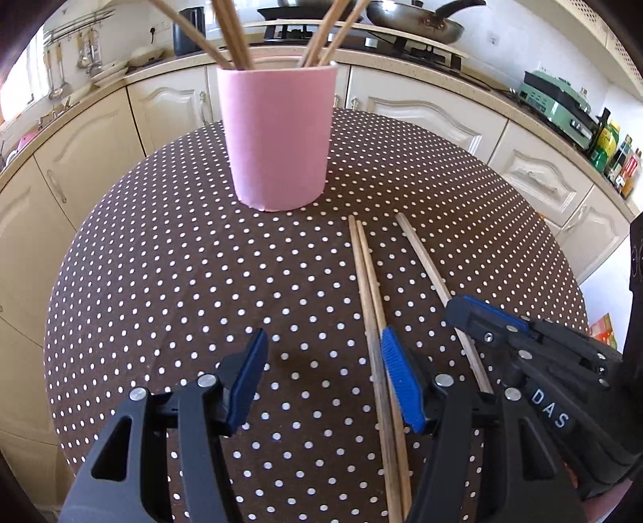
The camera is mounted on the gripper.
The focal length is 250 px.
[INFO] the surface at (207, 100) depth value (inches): 22
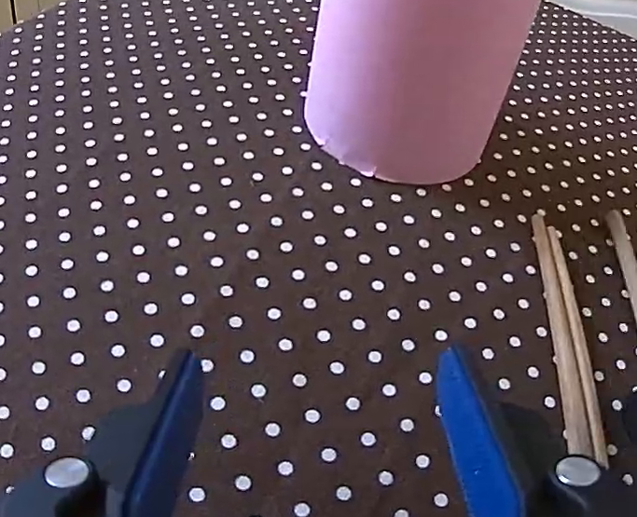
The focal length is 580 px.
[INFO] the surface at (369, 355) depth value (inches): 7
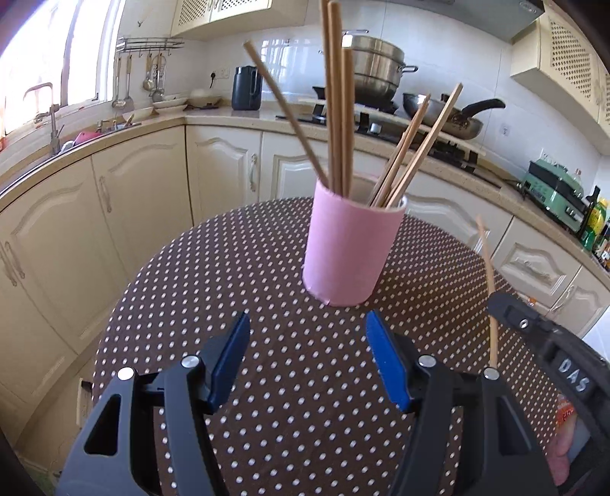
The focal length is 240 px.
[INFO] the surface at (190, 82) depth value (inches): 44
